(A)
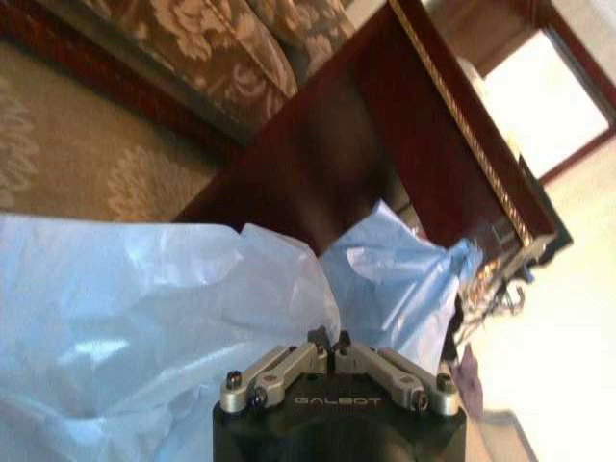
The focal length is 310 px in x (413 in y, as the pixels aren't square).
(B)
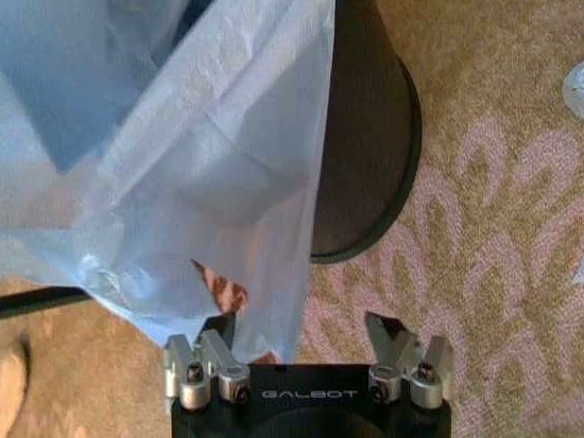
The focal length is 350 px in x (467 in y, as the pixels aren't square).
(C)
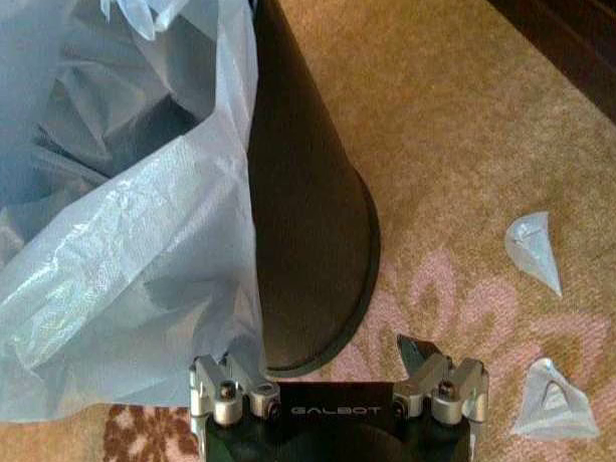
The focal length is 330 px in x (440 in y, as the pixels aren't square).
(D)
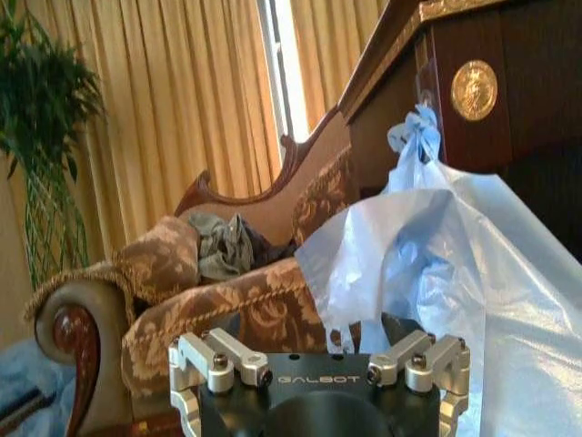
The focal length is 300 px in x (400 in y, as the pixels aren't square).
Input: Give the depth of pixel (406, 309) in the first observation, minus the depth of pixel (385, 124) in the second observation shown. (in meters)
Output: 0.200 metres
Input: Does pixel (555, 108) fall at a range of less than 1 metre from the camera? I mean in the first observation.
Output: Nope
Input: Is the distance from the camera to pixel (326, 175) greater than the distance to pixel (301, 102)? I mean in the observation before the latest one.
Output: Yep
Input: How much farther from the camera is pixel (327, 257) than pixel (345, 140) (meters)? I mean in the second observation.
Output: 0.120 metres
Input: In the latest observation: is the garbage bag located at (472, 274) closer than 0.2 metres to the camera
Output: Nope
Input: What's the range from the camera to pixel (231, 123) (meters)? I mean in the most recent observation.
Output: 2.479 metres
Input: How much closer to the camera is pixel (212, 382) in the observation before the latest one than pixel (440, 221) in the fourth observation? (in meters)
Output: 0.134 metres
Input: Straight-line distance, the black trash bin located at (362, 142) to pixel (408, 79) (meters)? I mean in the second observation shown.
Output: 0.137 metres
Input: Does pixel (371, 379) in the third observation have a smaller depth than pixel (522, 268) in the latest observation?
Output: Nope
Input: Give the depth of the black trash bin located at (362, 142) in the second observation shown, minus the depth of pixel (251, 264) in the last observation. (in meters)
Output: -1.294 metres
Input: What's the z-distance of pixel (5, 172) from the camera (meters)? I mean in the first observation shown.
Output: 0.651 metres
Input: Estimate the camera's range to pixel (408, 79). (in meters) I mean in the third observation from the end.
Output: 0.385 metres
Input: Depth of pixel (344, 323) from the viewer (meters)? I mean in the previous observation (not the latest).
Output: 0.335 metres
